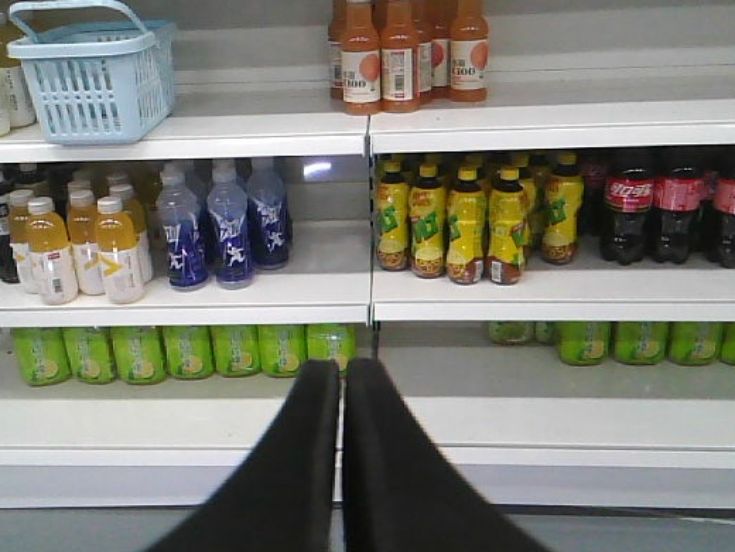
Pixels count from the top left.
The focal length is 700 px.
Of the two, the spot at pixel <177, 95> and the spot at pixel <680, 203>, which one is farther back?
spot at pixel <177, 95>
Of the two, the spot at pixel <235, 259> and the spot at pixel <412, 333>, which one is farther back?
spot at pixel <412, 333>
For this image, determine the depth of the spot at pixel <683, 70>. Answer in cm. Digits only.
118
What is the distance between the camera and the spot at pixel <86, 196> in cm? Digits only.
121
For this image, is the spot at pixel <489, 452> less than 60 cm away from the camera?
no
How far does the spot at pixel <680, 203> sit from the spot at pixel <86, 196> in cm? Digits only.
96
